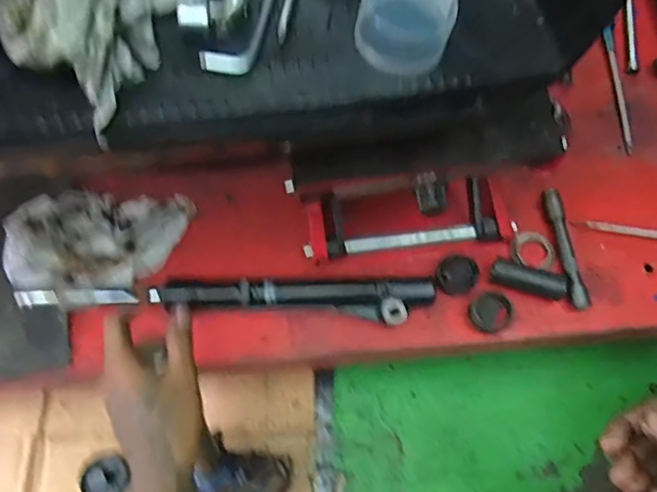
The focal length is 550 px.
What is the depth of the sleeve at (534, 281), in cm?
60.9
